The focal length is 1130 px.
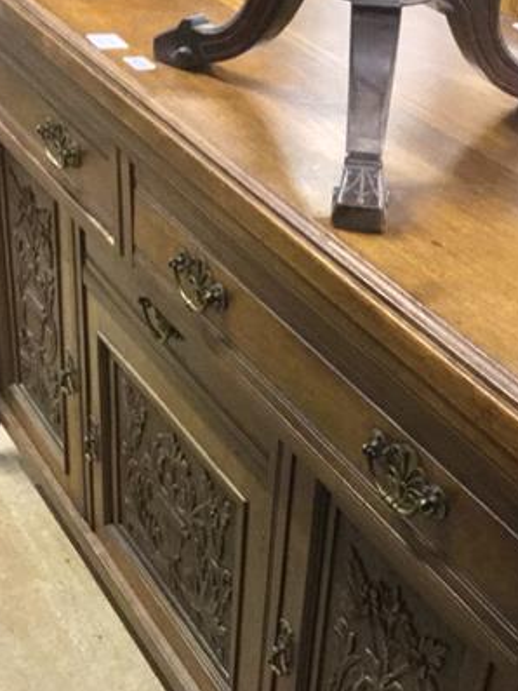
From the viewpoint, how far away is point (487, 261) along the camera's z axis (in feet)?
2.75

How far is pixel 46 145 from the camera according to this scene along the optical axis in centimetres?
139

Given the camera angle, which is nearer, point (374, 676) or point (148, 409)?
point (374, 676)

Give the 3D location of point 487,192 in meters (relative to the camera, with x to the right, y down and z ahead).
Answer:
(0.19, -0.13, 0.95)

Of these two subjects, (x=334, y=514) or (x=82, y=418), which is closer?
(x=334, y=514)

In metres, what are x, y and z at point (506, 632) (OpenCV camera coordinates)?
(0.18, 0.20, 0.78)

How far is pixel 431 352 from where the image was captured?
737 millimetres

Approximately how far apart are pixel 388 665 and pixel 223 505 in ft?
1.06

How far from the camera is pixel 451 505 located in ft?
2.62

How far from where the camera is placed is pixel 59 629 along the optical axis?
173 centimetres

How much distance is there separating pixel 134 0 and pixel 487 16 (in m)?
0.49

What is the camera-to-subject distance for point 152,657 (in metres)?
1.56

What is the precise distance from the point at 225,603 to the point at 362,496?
1.59 feet

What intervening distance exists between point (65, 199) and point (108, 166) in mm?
152

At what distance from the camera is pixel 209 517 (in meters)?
1.31

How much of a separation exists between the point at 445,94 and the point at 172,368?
1.36 feet

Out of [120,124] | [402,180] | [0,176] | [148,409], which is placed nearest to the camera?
[402,180]

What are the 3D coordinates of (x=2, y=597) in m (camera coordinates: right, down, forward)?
(-0.41, 0.40, 1.78)

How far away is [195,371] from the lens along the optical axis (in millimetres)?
1216

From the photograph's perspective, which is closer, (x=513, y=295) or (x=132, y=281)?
(x=513, y=295)

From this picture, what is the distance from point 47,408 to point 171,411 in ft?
1.81

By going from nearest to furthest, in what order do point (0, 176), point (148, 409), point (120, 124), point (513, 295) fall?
point (513, 295), point (120, 124), point (148, 409), point (0, 176)

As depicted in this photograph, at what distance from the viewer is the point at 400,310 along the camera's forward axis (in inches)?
30.5
